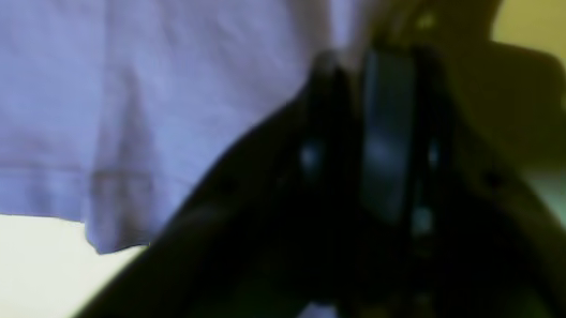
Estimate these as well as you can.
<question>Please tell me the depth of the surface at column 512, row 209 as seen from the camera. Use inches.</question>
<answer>3.0</answer>
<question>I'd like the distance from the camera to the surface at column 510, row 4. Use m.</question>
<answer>0.123</answer>
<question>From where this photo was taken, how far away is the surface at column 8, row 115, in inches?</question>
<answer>7.8</answer>
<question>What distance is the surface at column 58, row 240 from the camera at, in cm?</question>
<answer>21.8</answer>
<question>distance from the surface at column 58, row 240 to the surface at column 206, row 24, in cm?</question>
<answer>10.6</answer>
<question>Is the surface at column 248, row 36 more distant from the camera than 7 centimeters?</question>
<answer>yes</answer>
